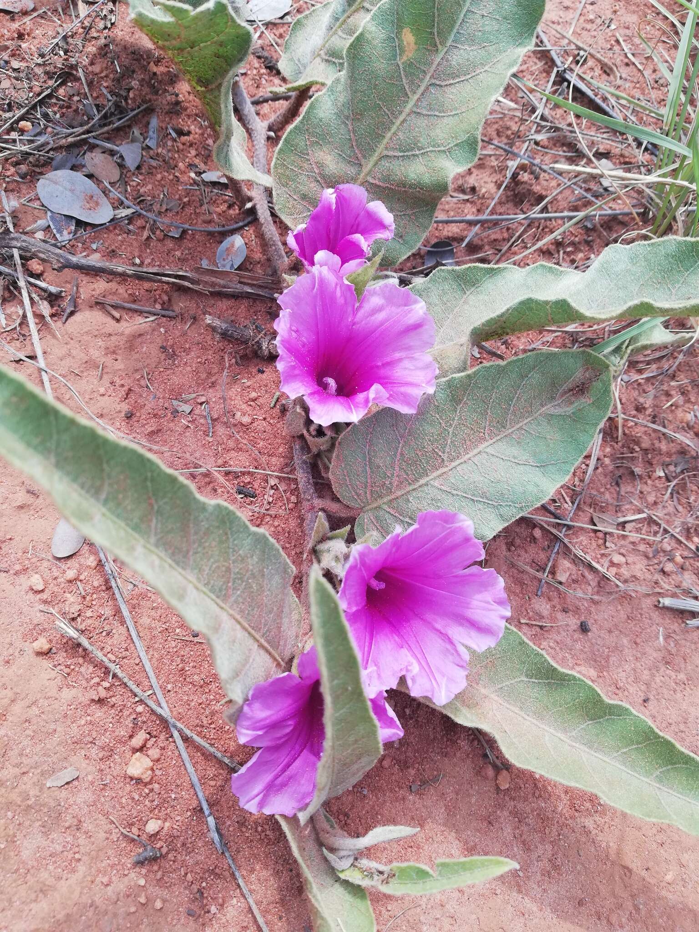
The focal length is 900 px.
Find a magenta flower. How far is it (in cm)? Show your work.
Position in the image: (423, 605)
Edge pixels: (412, 694), (440, 512)
Span in pixels = √((440 − 412)² + (694 − 512)²) = 184 px
Physical span ≈ 6.0 cm
Distance = focal length × physical span / span in pixels = 900 × 6.0 / 184 = 29.3 cm
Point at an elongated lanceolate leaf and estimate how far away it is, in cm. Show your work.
Position in the image: (475, 444)
Edge pixels: (341, 498), (610, 389)
Span in pixels = √((610 − 341)² + (498 − 389)²) = 290 px
Physical span ≈ 10.7 cm
Distance = focal length × physical span / span in pixels = 900 × 10.7 / 290 = 33.2 cm
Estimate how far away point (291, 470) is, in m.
0.374
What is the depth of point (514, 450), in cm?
33.0
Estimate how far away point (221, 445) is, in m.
0.373
